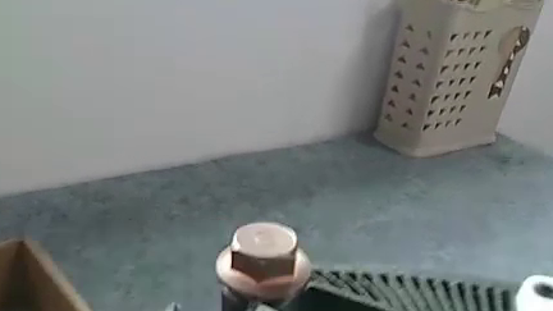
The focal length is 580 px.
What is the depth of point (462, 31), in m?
0.555
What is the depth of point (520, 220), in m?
0.529
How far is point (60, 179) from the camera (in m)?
0.509
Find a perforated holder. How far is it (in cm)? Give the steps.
Position in the image: (458, 51)
Edge pixels: (441, 152), (471, 7)
Apparent size = sqrt((471 - 441)**2 + (152 - 7)**2) = 148 px
Actual size ~ 15.6 cm
Depth = focal length * actual size / apparent size = 580 * 15.6 / 148 = 61.1 cm
